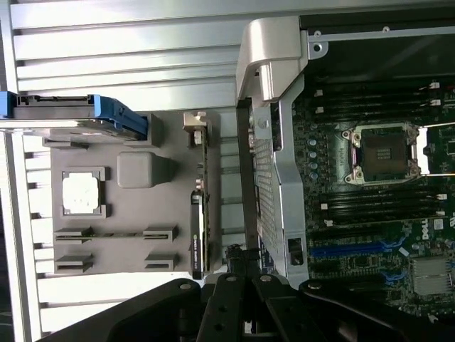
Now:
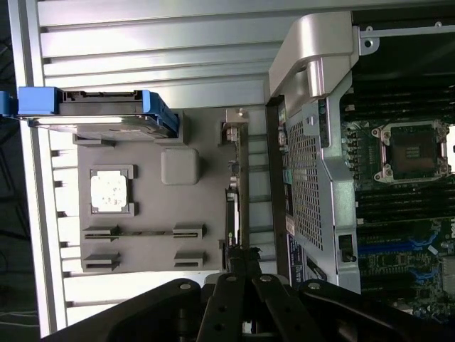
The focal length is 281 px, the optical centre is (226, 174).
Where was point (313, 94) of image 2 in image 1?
[265, 98]
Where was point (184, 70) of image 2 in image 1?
[157, 73]
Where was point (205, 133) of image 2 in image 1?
[177, 135]
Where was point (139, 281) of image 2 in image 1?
[113, 282]
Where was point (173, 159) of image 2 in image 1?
[129, 162]
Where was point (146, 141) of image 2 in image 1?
[116, 143]
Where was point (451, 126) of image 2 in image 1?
[420, 128]
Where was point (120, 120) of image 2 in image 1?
[76, 123]
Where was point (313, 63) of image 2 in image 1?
[263, 67]
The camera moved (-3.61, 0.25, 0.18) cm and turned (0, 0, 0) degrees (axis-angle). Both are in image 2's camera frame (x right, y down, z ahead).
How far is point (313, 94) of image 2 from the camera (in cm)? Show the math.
Match in image 1: (265, 98)
Lens distortion: small
Without the rotation = (265, 98) rotated by (0, 0, 0) degrees = (265, 98)
Shift in x = 265 - 313 = -48 px
Pixels from centre = 265 - 226 = 39 px
Depth = (focal length * move right - pixels from centre * move ahead) / shift = (281 * (-3.61) - 39 * 0.18) / (-48) = (-1014.41 - 7.02) / (-48) = -1021.43 / (-48) = 21.3 cm
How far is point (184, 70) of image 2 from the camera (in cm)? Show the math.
Match in image 1: (157, 73)
Lens distortion: small
Without the rotation = (157, 73) rotated by (0, 0, 0) degrees = (157, 73)
Shift in x = 157 - 184 = -27 px
Pixels from centre = 157 - 226 = -69 px
Depth = (focal length * move right - pixels from centre * move ahead) / shift = (281 * (-3.61) - (-69) * 0.18) / (-27) = (-1014.41 - (-12.42)) / (-27) = -1001.99 / (-27) = 37.1 cm
